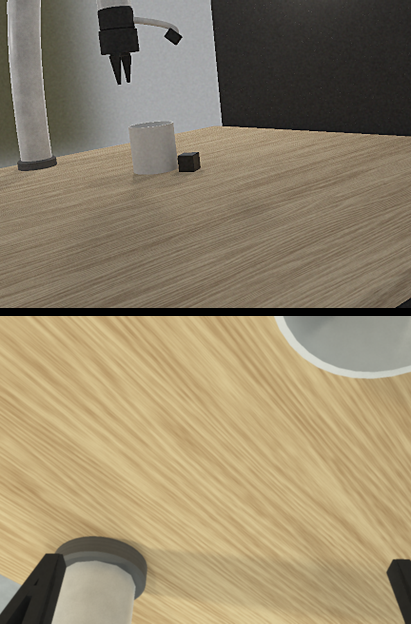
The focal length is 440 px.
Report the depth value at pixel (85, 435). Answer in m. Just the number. 0.320
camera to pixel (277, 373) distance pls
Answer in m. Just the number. 0.289
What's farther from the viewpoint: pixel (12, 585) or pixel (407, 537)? pixel (12, 585)
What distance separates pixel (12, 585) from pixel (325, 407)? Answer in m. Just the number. 2.000
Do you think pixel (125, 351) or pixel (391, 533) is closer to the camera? pixel (125, 351)
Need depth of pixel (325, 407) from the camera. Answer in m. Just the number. 0.307
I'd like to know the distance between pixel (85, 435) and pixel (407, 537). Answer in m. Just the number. 0.292
